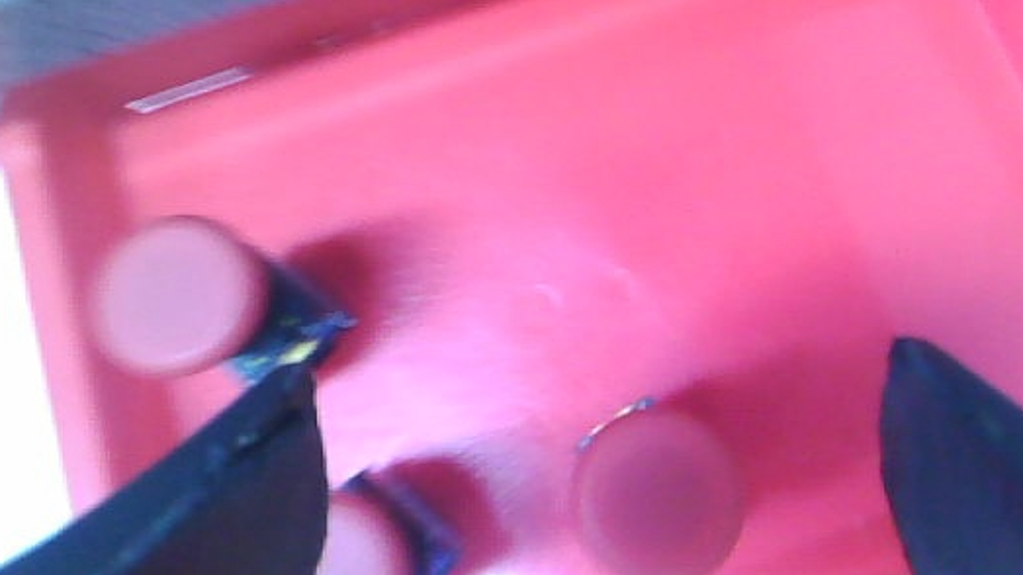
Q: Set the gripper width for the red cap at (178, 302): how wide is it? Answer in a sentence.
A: The width of the red cap at (178, 302) is 40 millimeters.
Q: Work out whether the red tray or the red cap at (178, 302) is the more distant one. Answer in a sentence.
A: Comparing the red cap at (178, 302) and the red tray, the more distant object is the red tray.
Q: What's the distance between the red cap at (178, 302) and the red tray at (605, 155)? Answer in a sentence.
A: The 3D distance between the red cap at (178, 302) and the red tray at (605, 155) comes to 138 millimeters.
